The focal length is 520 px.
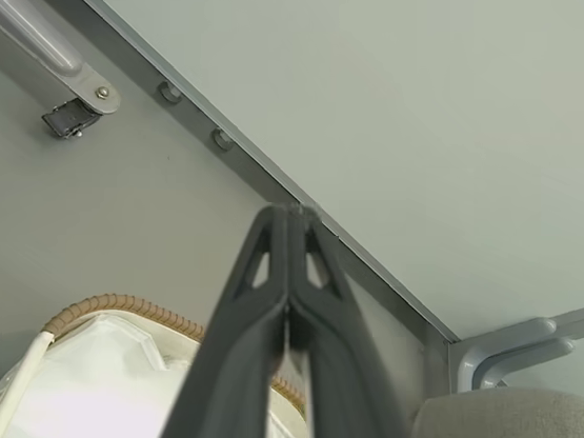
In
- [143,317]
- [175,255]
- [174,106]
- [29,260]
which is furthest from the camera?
[174,106]

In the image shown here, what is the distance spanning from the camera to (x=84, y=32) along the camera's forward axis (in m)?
0.670

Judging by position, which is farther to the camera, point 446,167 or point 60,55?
point 446,167

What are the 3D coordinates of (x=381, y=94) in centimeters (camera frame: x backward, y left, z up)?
(-62.1, -11.0, 15.2)

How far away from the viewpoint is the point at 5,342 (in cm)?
46.0

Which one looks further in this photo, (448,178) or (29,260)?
(448,178)

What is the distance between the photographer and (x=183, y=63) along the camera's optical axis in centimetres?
64.2

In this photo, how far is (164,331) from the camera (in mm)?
426

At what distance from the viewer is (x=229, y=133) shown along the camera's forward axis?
706mm

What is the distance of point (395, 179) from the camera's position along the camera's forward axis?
710mm

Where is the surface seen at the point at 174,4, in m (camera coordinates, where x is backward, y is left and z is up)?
(-0.588, 0.138, 0.253)

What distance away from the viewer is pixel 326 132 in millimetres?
675

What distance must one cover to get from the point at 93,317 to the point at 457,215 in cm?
52.2

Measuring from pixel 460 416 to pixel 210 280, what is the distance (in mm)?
346

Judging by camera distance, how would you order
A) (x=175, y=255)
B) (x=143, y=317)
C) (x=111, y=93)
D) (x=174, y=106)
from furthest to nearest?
1. (x=174, y=106)
2. (x=175, y=255)
3. (x=111, y=93)
4. (x=143, y=317)

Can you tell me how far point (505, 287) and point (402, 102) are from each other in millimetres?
373

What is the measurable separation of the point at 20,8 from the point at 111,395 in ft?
1.266

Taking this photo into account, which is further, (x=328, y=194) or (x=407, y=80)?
(x=328, y=194)

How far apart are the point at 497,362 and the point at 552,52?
592 millimetres

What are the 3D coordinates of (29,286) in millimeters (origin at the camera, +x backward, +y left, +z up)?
(-493, 255, -66)

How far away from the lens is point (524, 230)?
729 millimetres

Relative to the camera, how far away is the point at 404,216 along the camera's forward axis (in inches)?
29.60

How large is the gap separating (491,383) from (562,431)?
40.5cm
